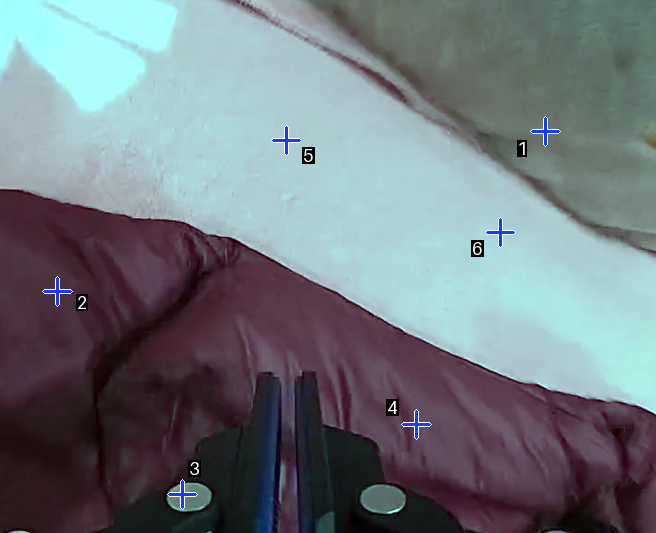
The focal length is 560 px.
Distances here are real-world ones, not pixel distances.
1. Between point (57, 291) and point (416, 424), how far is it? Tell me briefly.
approx 125 mm
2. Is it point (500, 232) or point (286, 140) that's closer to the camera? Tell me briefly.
It looks like point (286, 140) is nearer.
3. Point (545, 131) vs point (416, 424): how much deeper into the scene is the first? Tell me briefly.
Approximately 107 mm.
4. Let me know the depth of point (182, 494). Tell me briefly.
Estimated at 76 mm.
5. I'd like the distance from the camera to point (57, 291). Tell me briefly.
I'd estimate 143 mm.
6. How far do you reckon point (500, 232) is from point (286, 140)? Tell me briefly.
It comes to 131 mm.
